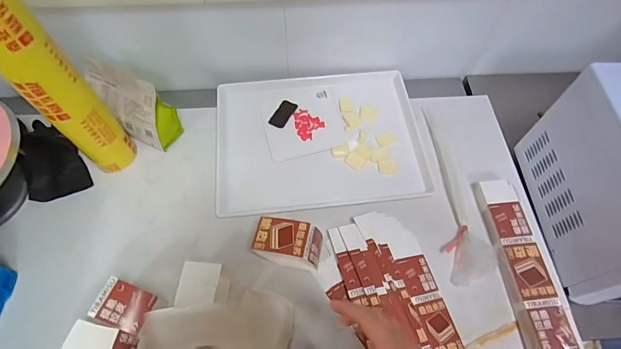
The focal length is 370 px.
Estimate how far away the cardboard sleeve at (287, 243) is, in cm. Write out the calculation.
Endpoints: (254, 235), (321, 250)
Physical span ~ 12.1 cm
Span in pixels = sqrt((321 - 254)**2 + (250 - 235)**2) = 69 px
Distance = focal length * physical span / span in pixels = 370 * 12.1 / 69 = 64.9 cm
